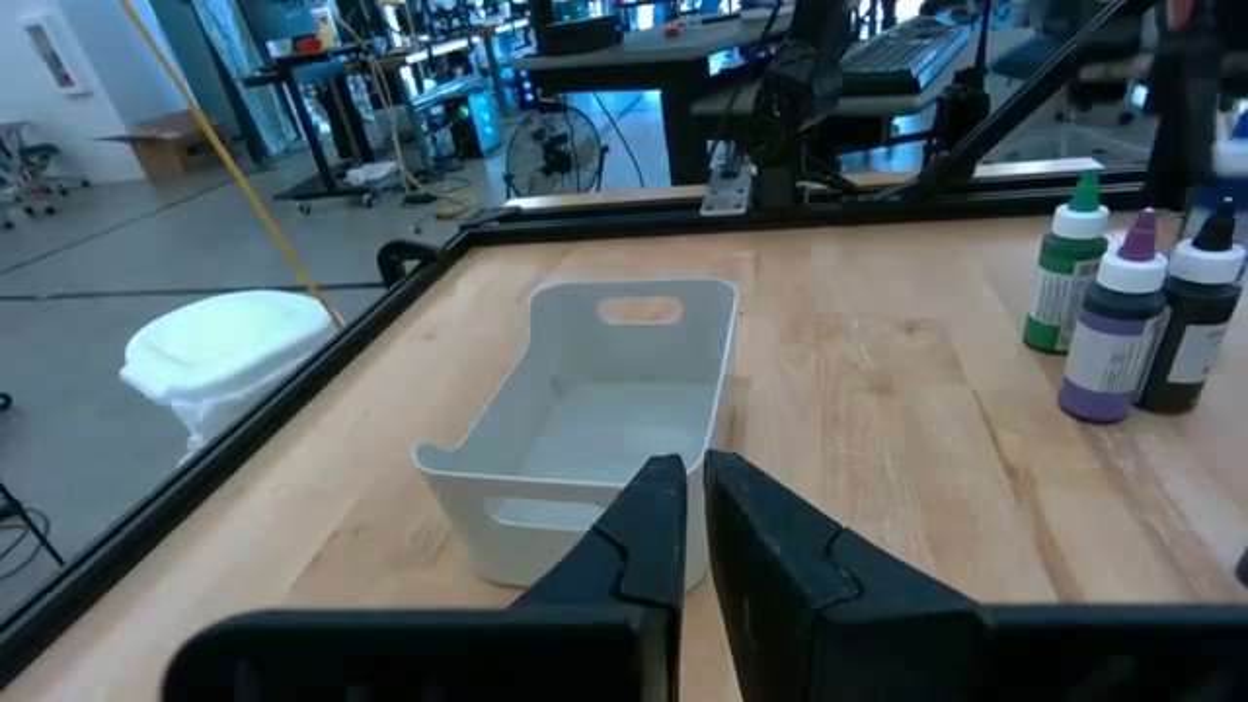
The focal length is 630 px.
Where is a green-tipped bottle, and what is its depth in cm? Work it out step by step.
Location: (1073, 250)
Edge pixels: (1035, 348), (1098, 183)
Size in the image = √((1098 − 1035)² + (348 − 183)²) = 177 px
True size ≈ 11.4 cm
Depth = focal length × true size ÷ size in the image = 630 × 11.4 ÷ 177 = 40.6 cm
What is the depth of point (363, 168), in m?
4.111
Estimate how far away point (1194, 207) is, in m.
0.347
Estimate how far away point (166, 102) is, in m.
4.861
